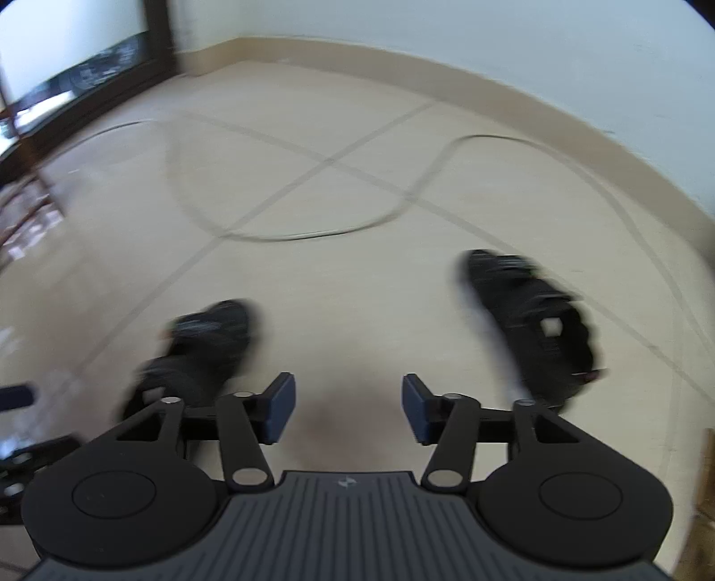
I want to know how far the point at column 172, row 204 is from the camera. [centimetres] 42.3
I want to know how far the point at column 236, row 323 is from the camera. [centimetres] 27.0
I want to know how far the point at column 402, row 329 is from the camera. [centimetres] 30.9
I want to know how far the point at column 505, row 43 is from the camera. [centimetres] 47.2
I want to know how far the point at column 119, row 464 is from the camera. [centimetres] 5.1
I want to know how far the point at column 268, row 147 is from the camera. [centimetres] 50.7
